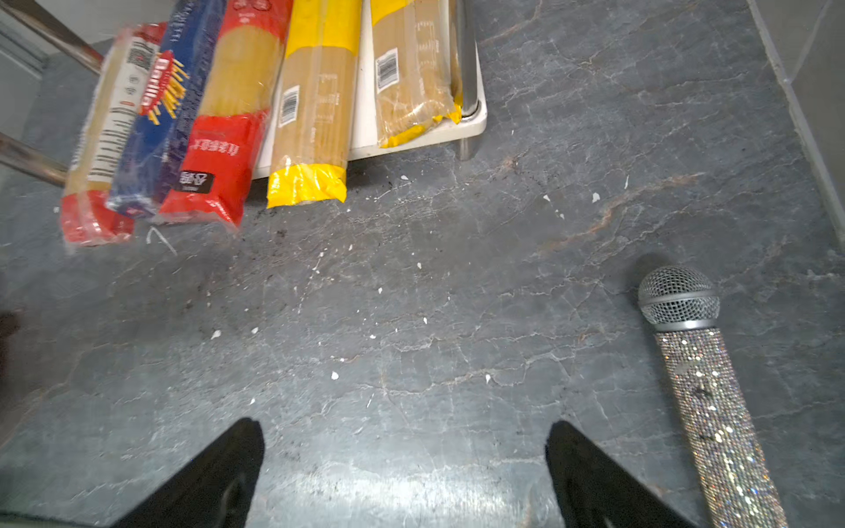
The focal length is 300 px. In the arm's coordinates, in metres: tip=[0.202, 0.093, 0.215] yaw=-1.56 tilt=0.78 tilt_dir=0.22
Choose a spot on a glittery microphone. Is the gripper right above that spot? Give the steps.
Glittery microphone: at (679, 301)
Spot straight below the gripper: (443, 381)
Error right in the picture ~ 0.188 m
Error up in the picture ~ 0.060 m
Picture right, in the arm's axes = (cos(yaw), sin(yaw)) = (cos(-1.56), sin(-1.56)) = (0.011, -1.000)
Picture up, in the arm's axes = (-sin(yaw), cos(yaw)) = (1.000, 0.011)
Move = error right * picture right + error up * picture up = 0.188 * (0.011, -1.000) + 0.060 * (1.000, 0.011) = (0.062, -0.187) m
Target = tip + move = (0.202, 0.093) + (0.062, -0.187) = (0.264, -0.094) m
Length of the move = sqrt(0.062**2 + (-0.187)**2) = 0.197 m
Lined up (within 0.02 m)? 0.197 >= 0.02, so no
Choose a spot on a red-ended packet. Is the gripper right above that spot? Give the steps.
Red-ended packet: at (207, 196)
Spot straight below the gripper: (443, 381)
Error right in the picture ~ -0.209 m
Error up in the picture ~ 0.158 m
Picture right, in the arm's axes = (cos(yaw), sin(yaw)) = (cos(-1.56), sin(-1.56)) = (0.011, -1.000)
Picture up, in the arm's axes = (-sin(yaw), cos(yaw)) = (1.000, 0.011)
Move = error right * picture right + error up * picture up = -0.209 * (0.011, -1.000) + 0.158 * (1.000, 0.011) = (0.156, 0.211) m
Target = tip + move = (0.202, 0.093) + (0.156, 0.211) = (0.358, 0.304) m
Length of the move = sqrt(0.156**2 + 0.211**2) = 0.262 m
Lined up (within 0.02 m)? 0.262 >= 0.02, so no
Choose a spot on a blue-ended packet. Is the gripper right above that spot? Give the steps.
Blue-ended packet: at (156, 145)
Spot straight below the gripper: (443, 381)
Error right in the picture ~ -0.278 m
Error up in the picture ~ 0.218 m
Picture right, in the arm's axes = (cos(yaw), sin(yaw)) = (cos(-1.56), sin(-1.56)) = (0.011, -1.000)
Picture up, in the arm's axes = (-sin(yaw), cos(yaw)) = (1.000, 0.011)
Move = error right * picture right + error up * picture up = -0.278 * (0.011, -1.000) + 0.218 * (1.000, 0.011) = (0.215, 0.280) m
Target = tip + move = (0.202, 0.093) + (0.215, 0.280) = (0.417, 0.373) m
Length of the move = sqrt(0.215**2 + 0.280**2) = 0.353 m
Lined up (within 0.02 m)? 0.353 >= 0.02, so no
